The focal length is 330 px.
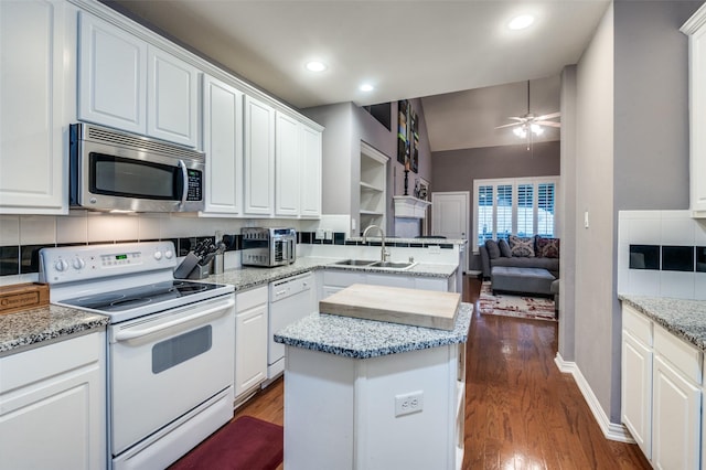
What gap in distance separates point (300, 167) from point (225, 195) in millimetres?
1070

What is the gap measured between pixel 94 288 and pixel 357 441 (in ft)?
5.30

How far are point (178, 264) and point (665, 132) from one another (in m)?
3.10

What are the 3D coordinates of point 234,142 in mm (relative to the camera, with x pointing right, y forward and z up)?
(-888, 2479, 690)

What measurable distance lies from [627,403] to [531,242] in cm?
577

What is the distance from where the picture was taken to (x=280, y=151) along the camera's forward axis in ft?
9.84

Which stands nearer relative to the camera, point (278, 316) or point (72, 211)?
point (72, 211)

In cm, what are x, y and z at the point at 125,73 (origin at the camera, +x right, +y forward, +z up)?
(-119, 173, 84)

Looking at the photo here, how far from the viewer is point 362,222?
16.0 feet

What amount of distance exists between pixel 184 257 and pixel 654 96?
308cm

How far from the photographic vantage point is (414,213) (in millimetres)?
5898

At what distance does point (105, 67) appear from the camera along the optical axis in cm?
164

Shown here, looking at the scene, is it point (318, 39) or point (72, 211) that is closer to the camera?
point (72, 211)

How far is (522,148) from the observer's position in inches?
307

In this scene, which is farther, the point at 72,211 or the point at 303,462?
the point at 72,211

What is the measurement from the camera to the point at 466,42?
2453 millimetres

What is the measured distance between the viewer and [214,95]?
90.1 inches

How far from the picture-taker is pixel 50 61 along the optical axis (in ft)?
4.74

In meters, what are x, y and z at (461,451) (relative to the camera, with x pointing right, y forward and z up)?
(0.50, 1.53, -1.00)

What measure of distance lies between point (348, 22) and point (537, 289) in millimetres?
5020

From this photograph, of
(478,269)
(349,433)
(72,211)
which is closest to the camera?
(349,433)

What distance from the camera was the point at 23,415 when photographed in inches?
45.0

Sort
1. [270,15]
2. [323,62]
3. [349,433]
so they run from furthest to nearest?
[323,62] > [270,15] > [349,433]
